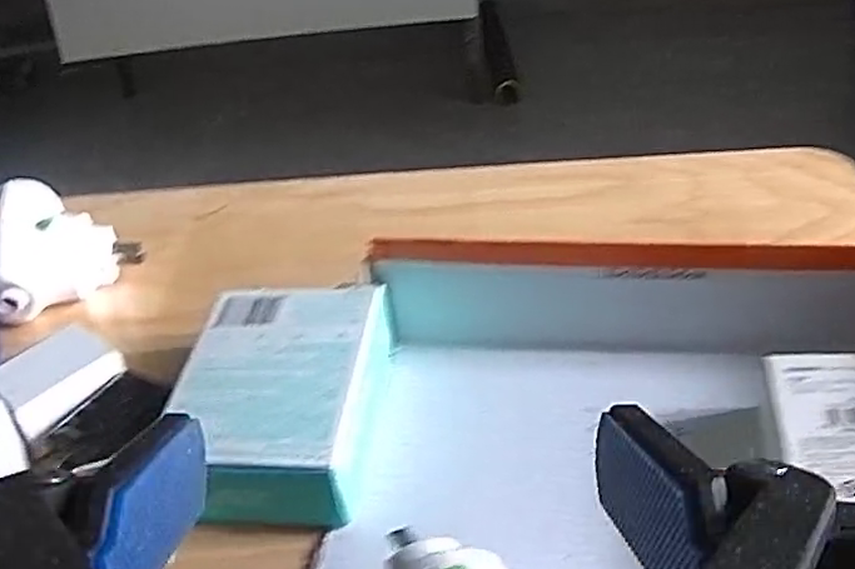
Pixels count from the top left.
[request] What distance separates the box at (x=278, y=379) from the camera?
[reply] 30.5 cm
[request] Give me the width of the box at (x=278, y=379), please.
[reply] 6.8 cm
